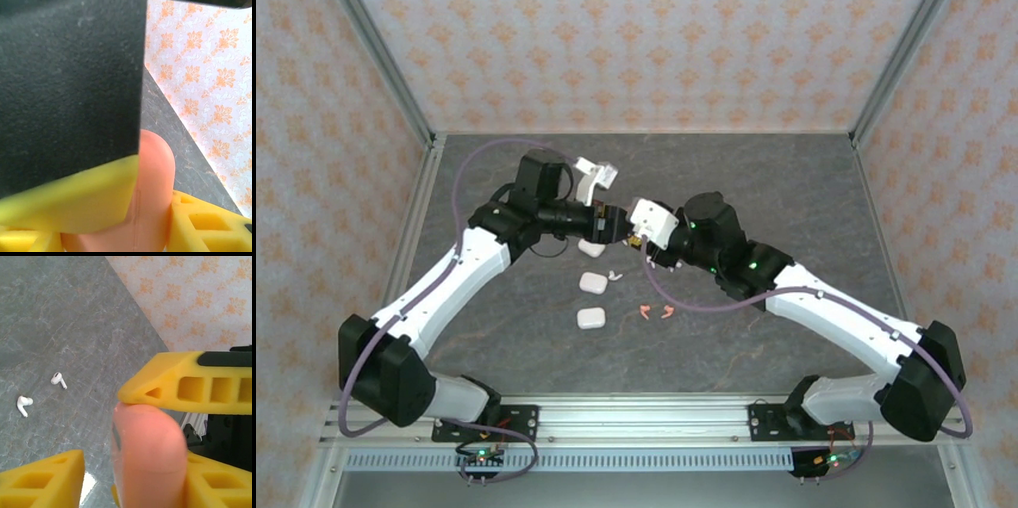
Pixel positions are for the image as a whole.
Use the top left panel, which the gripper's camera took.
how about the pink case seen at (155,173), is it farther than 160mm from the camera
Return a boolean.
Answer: false
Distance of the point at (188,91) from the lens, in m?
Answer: 0.614
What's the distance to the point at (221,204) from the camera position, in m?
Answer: 0.503
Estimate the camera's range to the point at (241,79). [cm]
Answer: 50.5
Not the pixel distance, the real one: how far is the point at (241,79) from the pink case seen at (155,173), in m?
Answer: 0.527
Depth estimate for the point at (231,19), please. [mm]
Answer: 500
